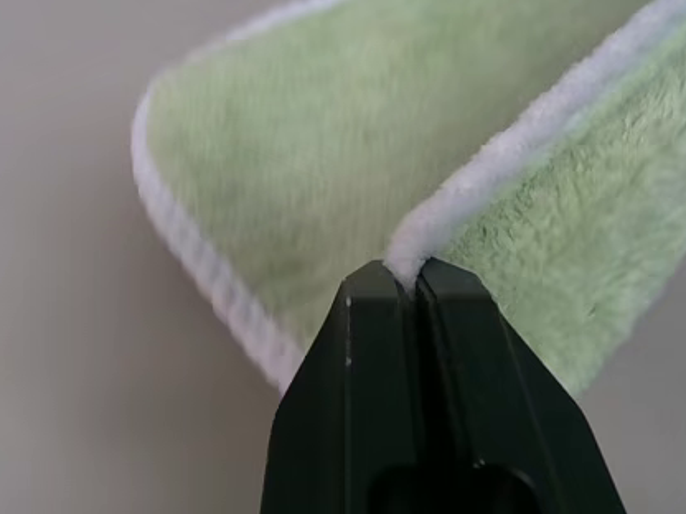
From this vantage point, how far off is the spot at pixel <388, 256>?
9.4 centimeters.
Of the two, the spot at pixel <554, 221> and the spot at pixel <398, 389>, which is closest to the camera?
The spot at pixel <398, 389>.
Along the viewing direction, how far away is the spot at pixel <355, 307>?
7.6 centimeters.
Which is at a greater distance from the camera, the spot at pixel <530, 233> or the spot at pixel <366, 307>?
The spot at pixel <530, 233>.
